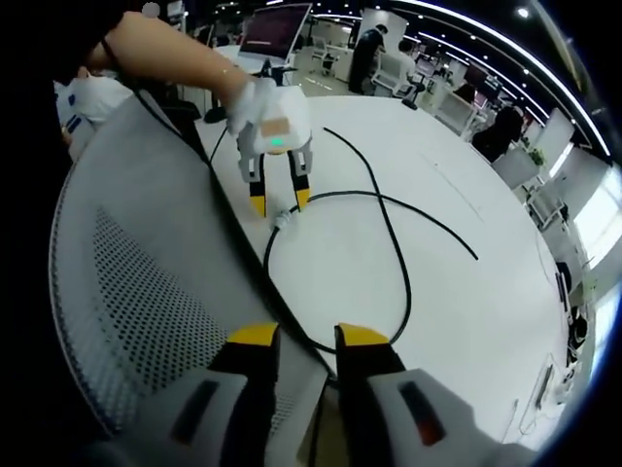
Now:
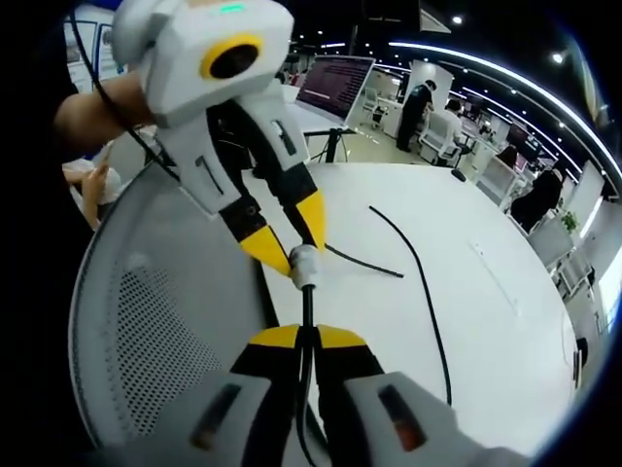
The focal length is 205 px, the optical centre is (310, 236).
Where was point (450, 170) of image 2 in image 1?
[400, 100]
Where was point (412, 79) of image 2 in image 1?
[363, 25]
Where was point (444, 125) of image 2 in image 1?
[397, 65]
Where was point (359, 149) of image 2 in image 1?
[310, 95]
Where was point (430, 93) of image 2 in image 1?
[381, 37]
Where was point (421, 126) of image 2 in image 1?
[373, 69]
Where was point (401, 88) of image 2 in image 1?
[352, 35]
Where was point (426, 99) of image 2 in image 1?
[377, 42]
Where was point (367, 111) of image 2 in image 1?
[317, 59]
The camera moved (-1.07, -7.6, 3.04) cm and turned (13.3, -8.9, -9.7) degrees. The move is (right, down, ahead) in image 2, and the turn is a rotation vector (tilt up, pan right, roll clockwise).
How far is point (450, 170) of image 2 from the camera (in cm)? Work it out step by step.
Match in image 1: (400, 100)
Lens distortion: too large to triangulate
Depth ≈ 93.0 cm
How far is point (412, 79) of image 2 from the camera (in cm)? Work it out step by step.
Match in image 1: (363, 25)
Lens distortion: too large to triangulate
Depth ≈ 395.7 cm
